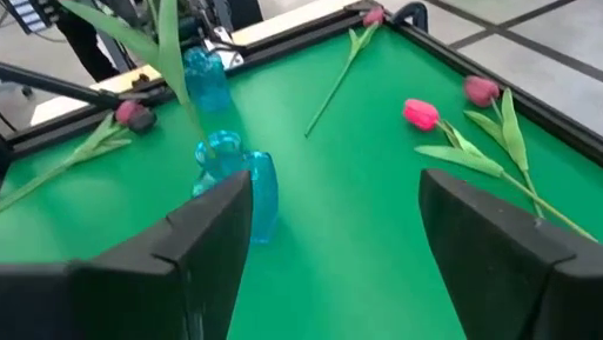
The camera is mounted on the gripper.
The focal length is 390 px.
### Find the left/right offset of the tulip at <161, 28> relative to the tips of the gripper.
Close to 12.2cm left.

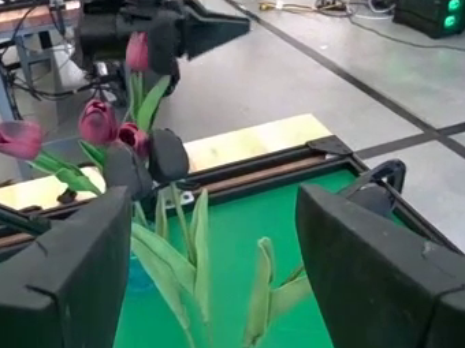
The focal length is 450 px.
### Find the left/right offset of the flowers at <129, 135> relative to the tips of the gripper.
Close to 4.3cm left.

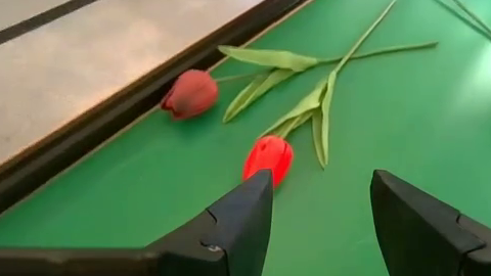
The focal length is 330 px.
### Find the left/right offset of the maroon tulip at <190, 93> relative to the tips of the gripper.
Close to 9.3cm left.

